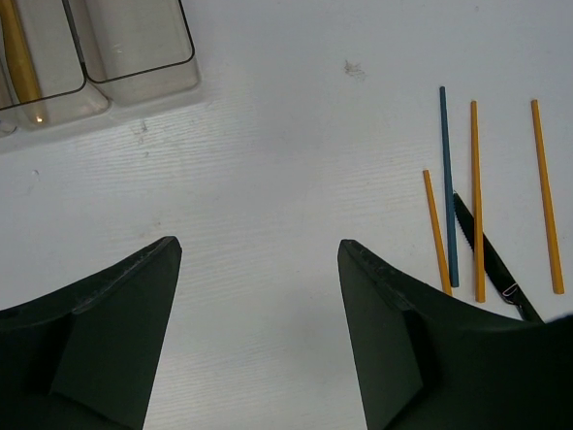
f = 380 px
Operator: If the gripper moved left, as seen from its wrist camera, would that carry it toward the orange stick at pixel (549, 212)?
Robot: no
Operator: If a laser pointer held at the blue stick at pixel (452, 240) put its dot on the orange stick at pixel (549, 212), in which direction across the image was it shining, right or left?
Robot: right
Operator: If the gripper slid straight sideways into the blue stick at pixel (452, 240), which side of the blue stick at pixel (452, 240), as the camera sees it, would take the hit, left or right?
Robot: left
